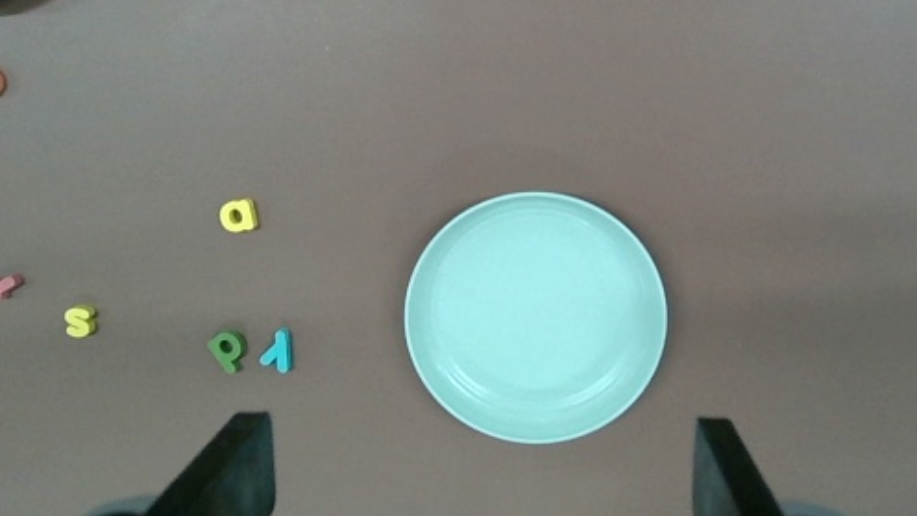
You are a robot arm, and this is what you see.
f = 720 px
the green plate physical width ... 20.0 cm.
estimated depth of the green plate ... 56.0 cm.
